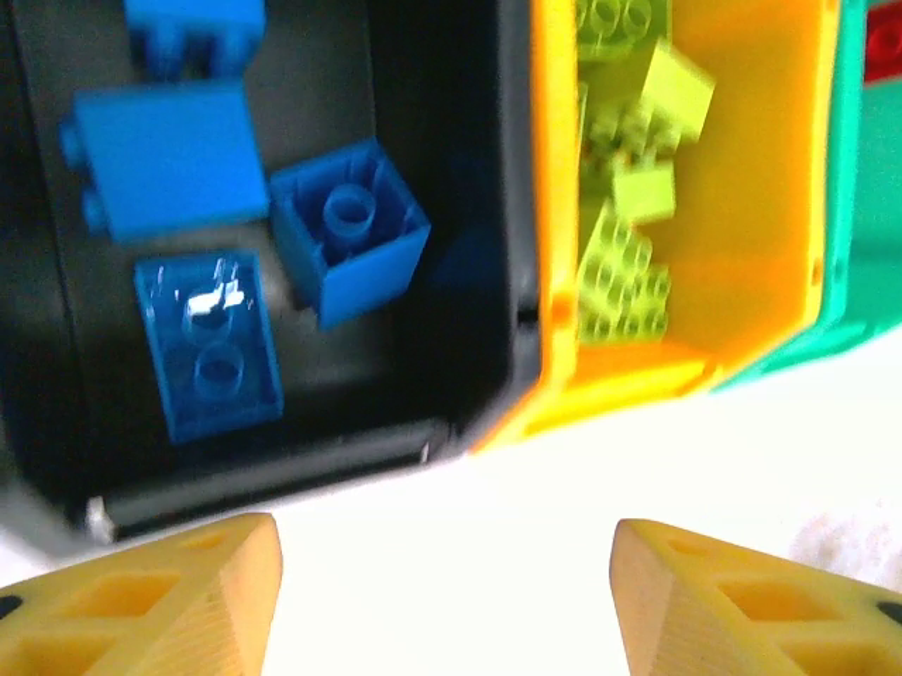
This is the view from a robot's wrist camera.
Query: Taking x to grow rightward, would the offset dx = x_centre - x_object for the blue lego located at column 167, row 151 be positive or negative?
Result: Positive.
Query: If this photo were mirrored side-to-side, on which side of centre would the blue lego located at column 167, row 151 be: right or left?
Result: Right.
